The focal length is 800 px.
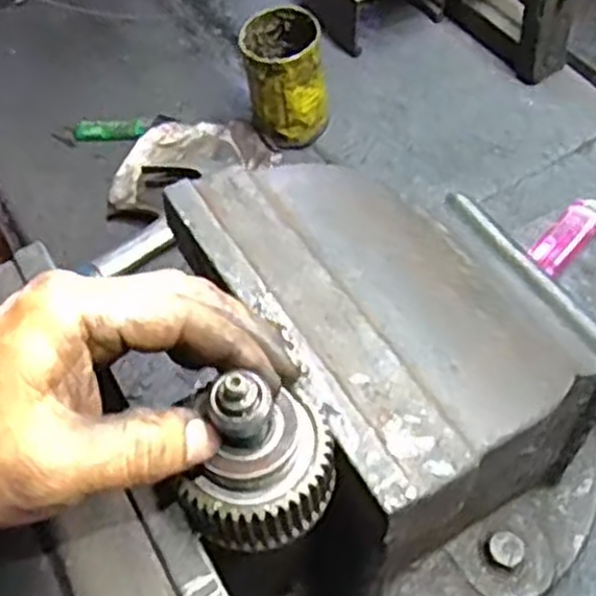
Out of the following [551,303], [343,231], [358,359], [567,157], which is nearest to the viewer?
[358,359]

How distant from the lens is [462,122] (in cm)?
80.9

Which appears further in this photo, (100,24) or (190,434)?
(100,24)

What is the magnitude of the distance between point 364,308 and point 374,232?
61 mm

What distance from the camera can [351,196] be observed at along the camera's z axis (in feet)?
1.421

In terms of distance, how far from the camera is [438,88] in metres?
0.843

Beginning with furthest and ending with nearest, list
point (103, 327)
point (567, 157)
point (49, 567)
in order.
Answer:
point (567, 157), point (49, 567), point (103, 327)

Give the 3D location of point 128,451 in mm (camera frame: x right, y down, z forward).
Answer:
(-55, 50, 260)

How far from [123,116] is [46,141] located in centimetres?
8.5

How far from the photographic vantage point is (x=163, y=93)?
858 mm

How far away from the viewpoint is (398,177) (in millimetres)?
772

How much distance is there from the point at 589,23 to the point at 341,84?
18.14 inches

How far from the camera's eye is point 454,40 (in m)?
0.887

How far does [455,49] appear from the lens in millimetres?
881

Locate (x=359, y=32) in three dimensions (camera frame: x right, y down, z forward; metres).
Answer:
(0.069, -0.296, 0.891)

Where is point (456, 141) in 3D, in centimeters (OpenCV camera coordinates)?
(15.6, -15.4, 79.2)

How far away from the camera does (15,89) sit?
0.866m

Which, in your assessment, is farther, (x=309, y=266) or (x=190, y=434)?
(x=309, y=266)

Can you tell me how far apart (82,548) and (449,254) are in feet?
0.779

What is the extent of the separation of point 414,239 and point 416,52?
1.696 ft

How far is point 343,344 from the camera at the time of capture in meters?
0.353

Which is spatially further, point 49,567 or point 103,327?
point 49,567

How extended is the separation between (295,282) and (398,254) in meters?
0.063
